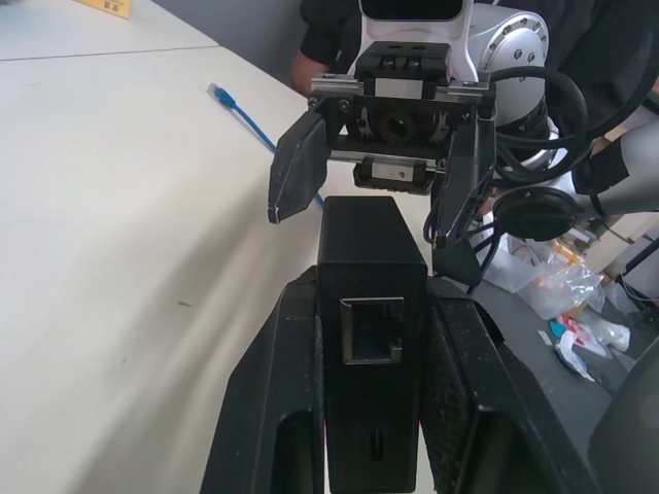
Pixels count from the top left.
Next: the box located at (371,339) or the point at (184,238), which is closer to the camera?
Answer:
The box located at (371,339), by the look of it.
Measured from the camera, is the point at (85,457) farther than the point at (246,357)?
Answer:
yes
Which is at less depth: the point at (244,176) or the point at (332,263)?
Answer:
I'd say the point at (332,263).
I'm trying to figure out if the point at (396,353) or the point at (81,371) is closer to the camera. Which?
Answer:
I'd say the point at (396,353).
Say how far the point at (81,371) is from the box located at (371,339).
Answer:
14.4 centimetres or so.
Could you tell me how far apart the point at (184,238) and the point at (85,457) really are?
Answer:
Somewhere around 14.1 centimetres.
